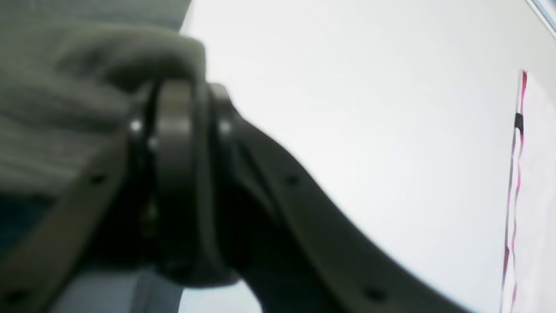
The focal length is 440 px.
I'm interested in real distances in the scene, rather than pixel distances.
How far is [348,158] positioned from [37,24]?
0.226 meters

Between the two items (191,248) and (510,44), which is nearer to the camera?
(191,248)

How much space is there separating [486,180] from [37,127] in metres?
0.422

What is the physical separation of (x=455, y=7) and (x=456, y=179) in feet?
0.597

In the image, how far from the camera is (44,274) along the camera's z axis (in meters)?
0.057

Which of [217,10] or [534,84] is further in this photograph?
[534,84]

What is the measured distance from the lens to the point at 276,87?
0.286 m

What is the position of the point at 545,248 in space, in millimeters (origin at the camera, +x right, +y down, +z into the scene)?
(271, 96, 520)

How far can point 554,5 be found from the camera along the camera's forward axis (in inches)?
27.30

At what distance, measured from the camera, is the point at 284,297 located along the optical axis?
0.263ft

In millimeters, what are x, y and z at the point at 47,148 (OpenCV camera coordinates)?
(-87, -3, 152)

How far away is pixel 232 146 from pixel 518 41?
0.579m

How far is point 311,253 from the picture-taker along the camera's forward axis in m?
0.068

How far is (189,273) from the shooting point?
10.2 cm

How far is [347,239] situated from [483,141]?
44.0 cm

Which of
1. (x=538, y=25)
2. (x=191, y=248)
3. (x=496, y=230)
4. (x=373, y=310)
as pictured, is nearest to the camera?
(x=373, y=310)

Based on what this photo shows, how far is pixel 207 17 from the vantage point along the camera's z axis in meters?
0.253

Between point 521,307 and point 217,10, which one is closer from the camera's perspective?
point 217,10

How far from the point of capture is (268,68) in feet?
0.931

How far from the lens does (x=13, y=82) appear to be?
0.147 meters

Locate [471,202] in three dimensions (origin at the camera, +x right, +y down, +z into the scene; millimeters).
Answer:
(168, 41, 435)

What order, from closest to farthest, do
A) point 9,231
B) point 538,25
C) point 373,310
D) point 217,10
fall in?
point 373,310 < point 9,231 < point 217,10 < point 538,25

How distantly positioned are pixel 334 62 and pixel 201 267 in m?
0.256
